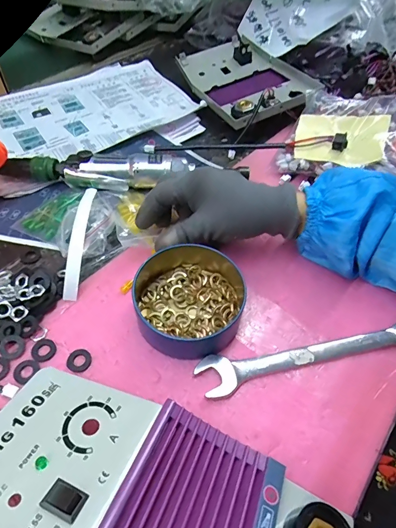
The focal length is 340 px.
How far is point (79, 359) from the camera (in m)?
0.282
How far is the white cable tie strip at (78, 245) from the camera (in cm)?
34.4
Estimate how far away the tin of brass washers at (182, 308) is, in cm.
31.0
